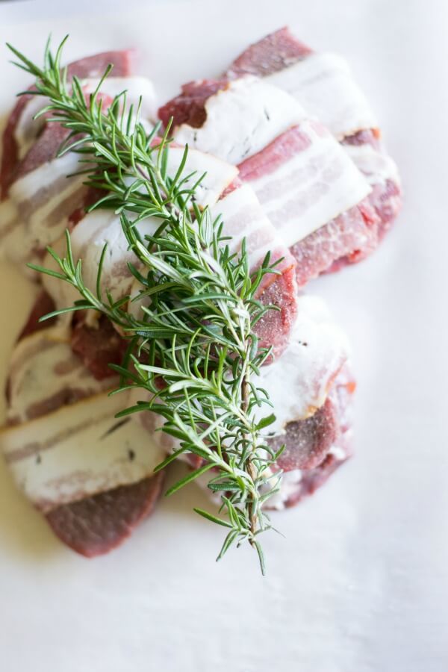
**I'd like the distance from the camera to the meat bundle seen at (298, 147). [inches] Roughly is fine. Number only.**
13

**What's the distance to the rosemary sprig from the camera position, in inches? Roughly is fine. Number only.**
12

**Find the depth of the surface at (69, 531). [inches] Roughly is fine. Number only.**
14

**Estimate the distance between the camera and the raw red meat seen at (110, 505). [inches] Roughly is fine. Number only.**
14

